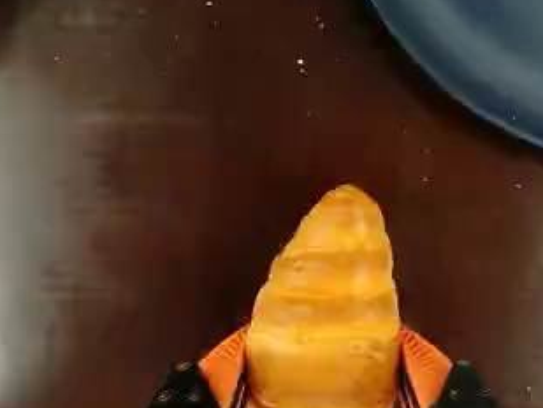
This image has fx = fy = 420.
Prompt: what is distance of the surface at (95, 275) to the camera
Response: 20.6 cm

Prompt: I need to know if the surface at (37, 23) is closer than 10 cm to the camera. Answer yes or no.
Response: no

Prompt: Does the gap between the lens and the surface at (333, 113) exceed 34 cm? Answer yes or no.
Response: no

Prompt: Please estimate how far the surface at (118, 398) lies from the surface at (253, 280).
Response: 9.3 cm

